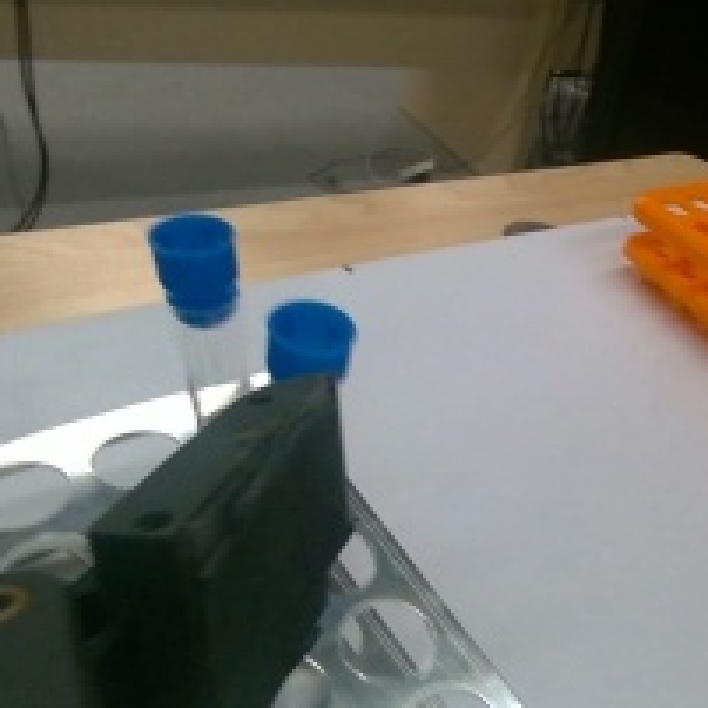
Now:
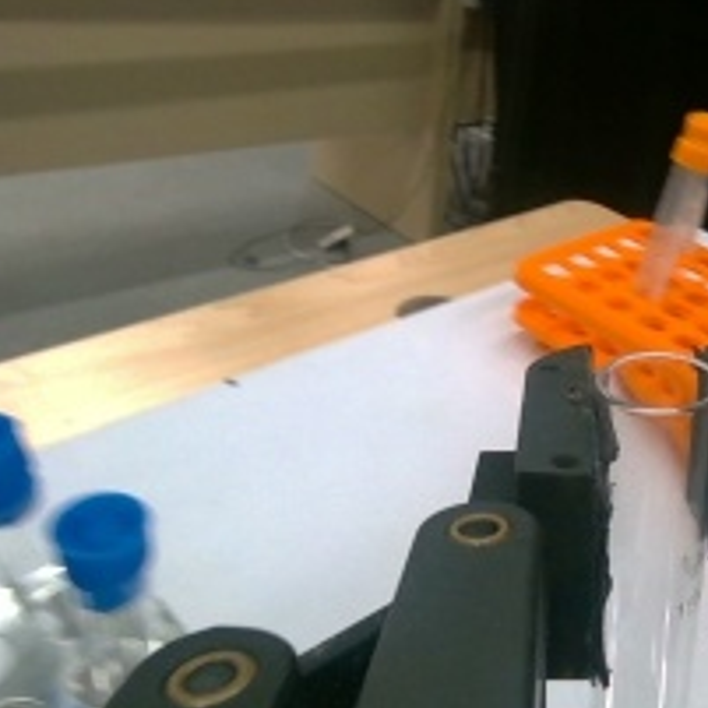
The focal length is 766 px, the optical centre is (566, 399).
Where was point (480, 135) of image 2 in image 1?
[572, 89]
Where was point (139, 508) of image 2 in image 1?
[348, 322]
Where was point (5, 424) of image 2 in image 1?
[224, 226]
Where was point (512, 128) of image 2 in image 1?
[613, 79]
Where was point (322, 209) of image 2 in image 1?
[406, 140]
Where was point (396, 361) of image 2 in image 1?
[504, 275]
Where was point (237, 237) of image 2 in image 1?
[321, 156]
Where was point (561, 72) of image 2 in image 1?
[670, 30]
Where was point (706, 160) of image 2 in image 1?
out of view
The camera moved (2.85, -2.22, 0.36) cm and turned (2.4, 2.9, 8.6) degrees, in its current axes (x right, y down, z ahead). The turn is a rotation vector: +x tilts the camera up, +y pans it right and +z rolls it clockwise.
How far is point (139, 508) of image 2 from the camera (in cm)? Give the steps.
Same point in image 1: (348, 322)
Lens distortion: small
Without the rotation = (348, 322) rotated by (-2.4, -2.9, -8.6) degrees = (299, 390)
Disparity in x = 299 − 139 = 160 px
Pixels from centre = 299 − 566 = -267 px
Depth = (focal length × move right − pixels from centre × move ahead) / disparity = (766 × 2.85 − (-267) × 0.36) / 160 = (2183.1 − (-96.12)) / 160 = 2279.22 / 160 = 14.2 cm
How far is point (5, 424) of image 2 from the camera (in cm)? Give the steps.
Same point in image 1: (224, 226)
Lens distortion: too large to triangulate
Depth by eye ≈ 14.7 cm
